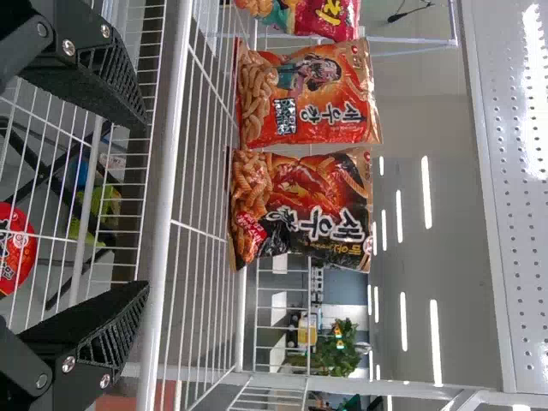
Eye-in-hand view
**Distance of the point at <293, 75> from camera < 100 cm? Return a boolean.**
true

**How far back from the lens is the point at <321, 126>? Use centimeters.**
It's roughly 51.9 cm from the lens.

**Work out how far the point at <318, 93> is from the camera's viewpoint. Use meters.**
The point at <318, 93> sits about 0.524 m away.

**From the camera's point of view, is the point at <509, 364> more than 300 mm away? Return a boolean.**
true

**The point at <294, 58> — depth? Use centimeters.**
54.6 cm.

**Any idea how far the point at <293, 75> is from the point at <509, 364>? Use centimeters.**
Roughly 50.6 cm in a straight line.

